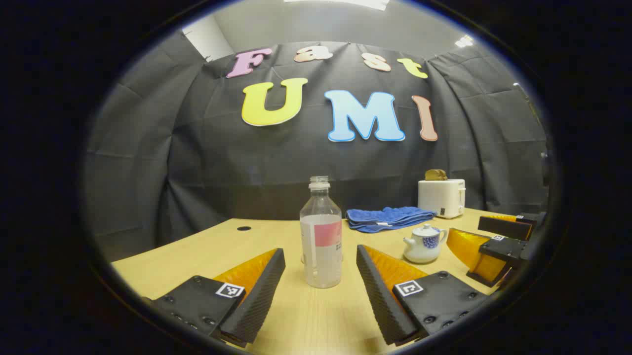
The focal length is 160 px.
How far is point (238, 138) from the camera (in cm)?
65.6
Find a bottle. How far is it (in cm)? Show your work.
Location: (321, 216)
Endpoints: (301, 232), (341, 231)
Size in the image = √((341 − 301)² + (232 − 231)²) = 40 px
Actual size ≈ 5.6 cm
Distance from the camera = focal length × actual size ÷ size in the image = 160 × 5.6 ÷ 40 = 22.4 cm
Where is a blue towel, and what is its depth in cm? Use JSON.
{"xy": [391, 218], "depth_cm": 52.6}
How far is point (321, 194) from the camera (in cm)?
22.1
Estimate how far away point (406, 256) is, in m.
0.255
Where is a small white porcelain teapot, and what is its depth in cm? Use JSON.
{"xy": [422, 250], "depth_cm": 23.0}
